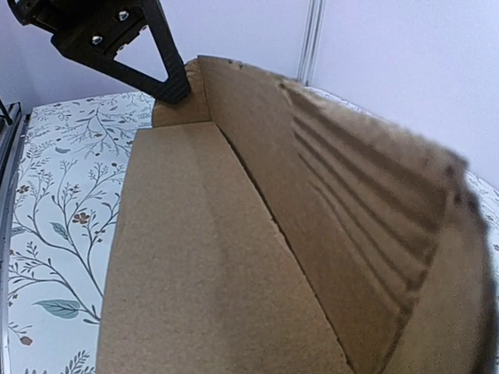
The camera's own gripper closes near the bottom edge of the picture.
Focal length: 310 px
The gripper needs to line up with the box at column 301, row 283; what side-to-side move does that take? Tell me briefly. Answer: Around 1.9 cm to the right.
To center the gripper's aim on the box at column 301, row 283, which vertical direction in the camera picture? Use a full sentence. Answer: Head up to aim at the box at column 301, row 283.
